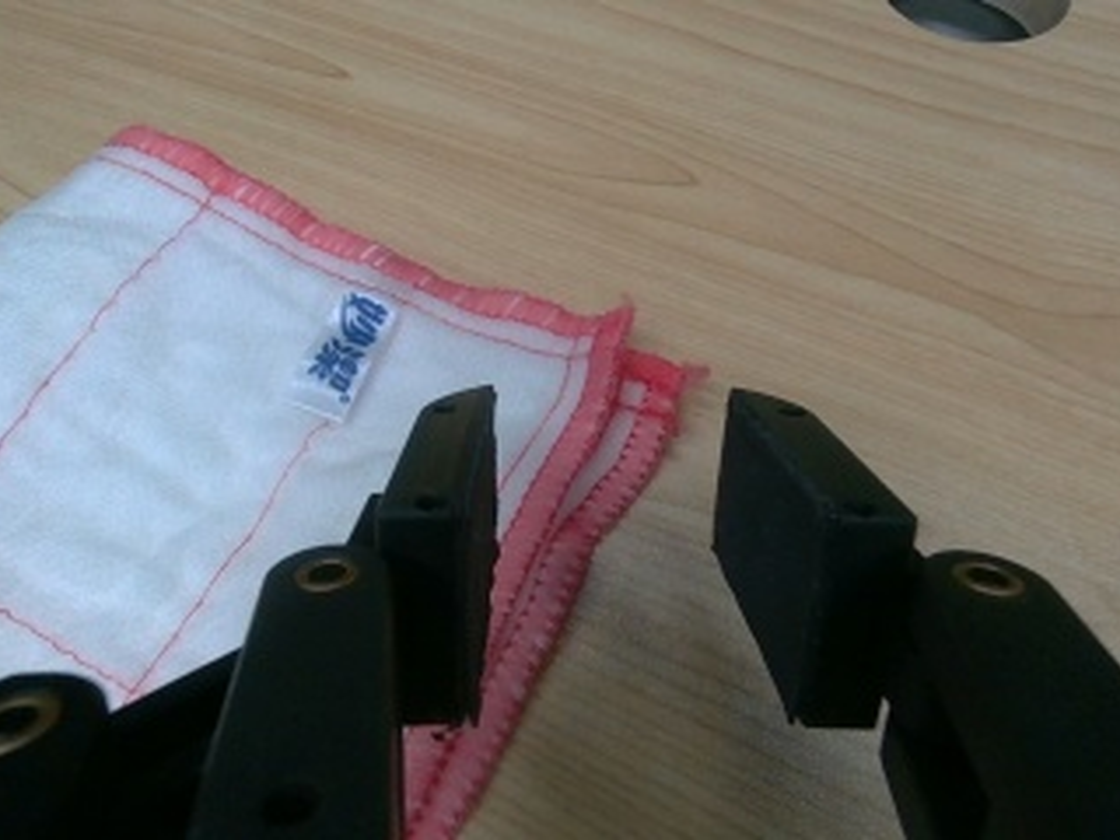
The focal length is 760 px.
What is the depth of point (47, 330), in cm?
14.0
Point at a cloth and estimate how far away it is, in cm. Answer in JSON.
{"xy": [68, 467], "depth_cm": 13.3}
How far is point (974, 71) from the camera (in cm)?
19.4
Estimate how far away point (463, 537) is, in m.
0.074
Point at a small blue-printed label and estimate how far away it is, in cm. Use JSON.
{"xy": [362, 316], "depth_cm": 15.0}
